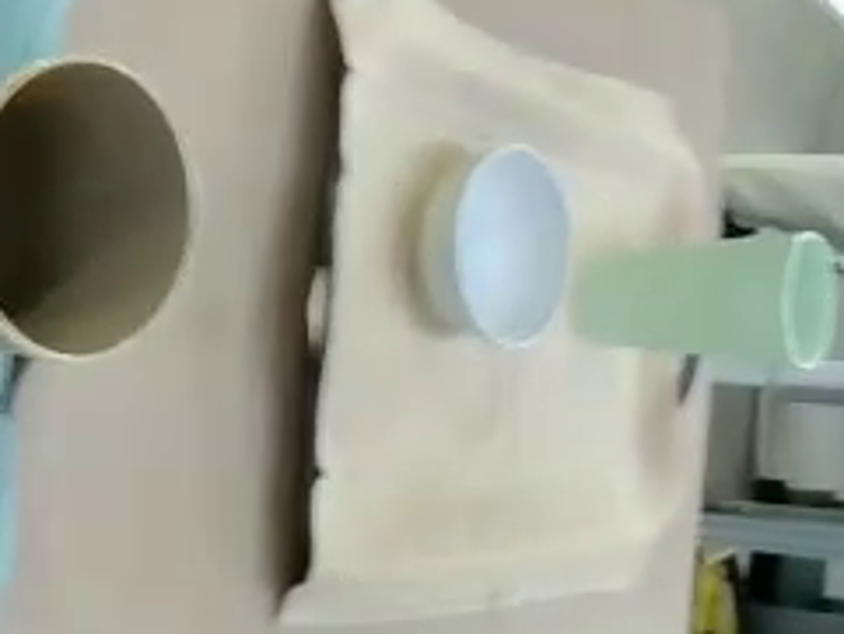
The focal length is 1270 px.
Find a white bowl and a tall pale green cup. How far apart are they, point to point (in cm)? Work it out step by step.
White bowl: pixel (492, 225), depth: about 72.7 cm
Tall pale green cup: pixel (751, 299), depth: about 76.6 cm
Difference across the image: about 16.1 cm
Depth difference = 76.6 - 72.7 = 3.9 cm
Straight-line distance = sqrt(difference across the image^2 + depth difference^2) = sqrt(16.1^2 + 3.9^2) = 16.6 cm
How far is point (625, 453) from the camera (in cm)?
91.6
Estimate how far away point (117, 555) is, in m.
0.555
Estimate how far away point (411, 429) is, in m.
0.716
